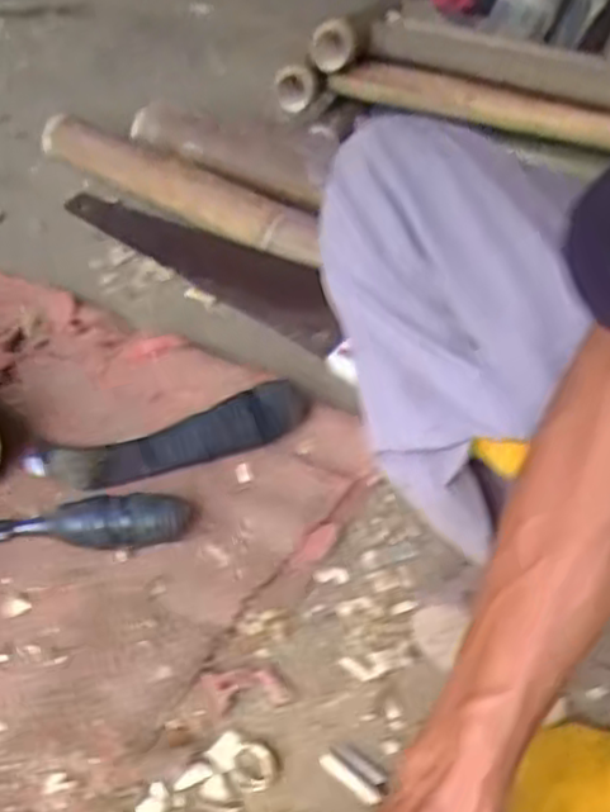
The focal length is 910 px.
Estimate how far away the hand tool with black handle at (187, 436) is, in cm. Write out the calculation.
Endpoints: (31, 474), (307, 395)
Real size ~ 22.1 cm
Size in pixels = sqrt((307 - 31)**2 + (474 - 395)**2) = 287 px
Depth = focal length * real size / size in pixels = 910 * 22.1 / 287 = 70.1 cm
